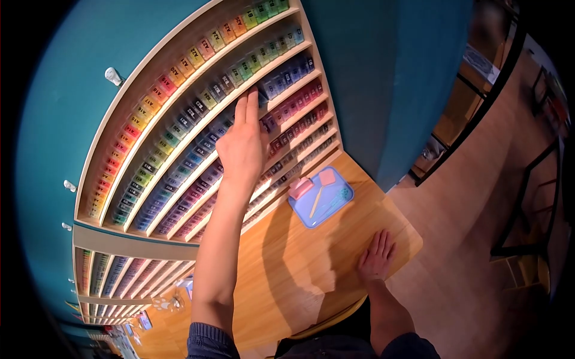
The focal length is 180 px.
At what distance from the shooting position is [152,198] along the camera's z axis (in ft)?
0.98

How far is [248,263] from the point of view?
62.3cm

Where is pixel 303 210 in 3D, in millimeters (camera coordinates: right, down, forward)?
(23, 109, 621)

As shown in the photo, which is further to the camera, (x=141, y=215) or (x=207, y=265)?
(x=141, y=215)

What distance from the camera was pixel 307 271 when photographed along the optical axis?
0.55 meters

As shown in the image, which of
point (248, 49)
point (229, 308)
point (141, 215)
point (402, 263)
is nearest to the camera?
point (248, 49)

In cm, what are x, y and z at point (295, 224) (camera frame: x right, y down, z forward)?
(-0.6, 15.8, 62.3)

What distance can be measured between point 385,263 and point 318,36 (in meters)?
0.59

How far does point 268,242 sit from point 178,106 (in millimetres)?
530

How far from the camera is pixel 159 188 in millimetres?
302

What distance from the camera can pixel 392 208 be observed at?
0.54m

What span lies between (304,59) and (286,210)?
48.7 cm

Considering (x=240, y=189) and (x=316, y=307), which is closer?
(x=240, y=189)

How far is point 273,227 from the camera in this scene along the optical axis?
642 mm

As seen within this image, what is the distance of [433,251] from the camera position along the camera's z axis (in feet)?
3.35

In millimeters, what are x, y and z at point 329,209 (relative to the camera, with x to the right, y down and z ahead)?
(106, 103, 591)

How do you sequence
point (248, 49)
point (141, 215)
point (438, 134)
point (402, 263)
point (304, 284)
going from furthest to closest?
1. point (438, 134)
2. point (304, 284)
3. point (402, 263)
4. point (141, 215)
5. point (248, 49)

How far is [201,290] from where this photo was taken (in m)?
0.22

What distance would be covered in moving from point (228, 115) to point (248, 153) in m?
0.10

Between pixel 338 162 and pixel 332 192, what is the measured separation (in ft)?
0.37

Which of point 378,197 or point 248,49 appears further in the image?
point 378,197

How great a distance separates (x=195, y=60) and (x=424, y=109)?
490mm

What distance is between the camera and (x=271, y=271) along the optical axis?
0.59 m
